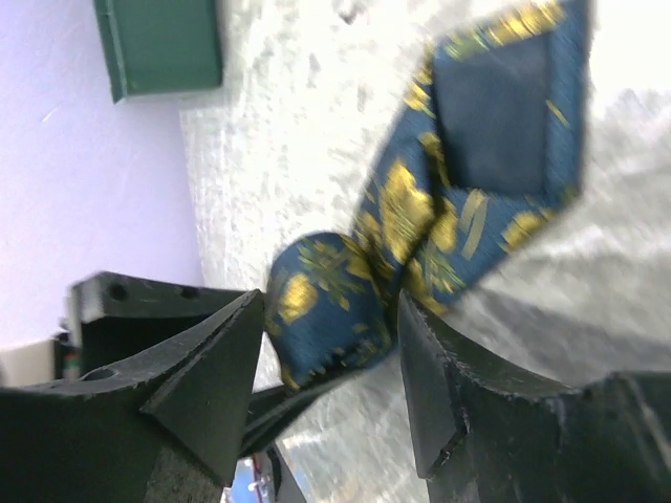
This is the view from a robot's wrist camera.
farther from camera: the point at [48, 326] or the point at [149, 294]? -> point at [48, 326]
depth check: the point at [108, 88] beyond the roll @ [326, 305]? -> Yes
Tell me the distance from the camera to the point at [488, 344]. Measure in inches. Leave out the unit. -> 5.9
is the point at [74, 180] nearer to camera compared to the point at [541, 125] -> No
How much is the distance from the point at [108, 88] to the roll @ [326, 305], in inches? Leave out the unit. -> 23.8
what is distance of the point at [145, 484] to the camera
Measure in inches. Leave out the unit. -> 2.7
Could you tell me how far apart the point at [488, 344] and the point at [145, 484] really are, in inches? Leave out the unit. -> 4.7
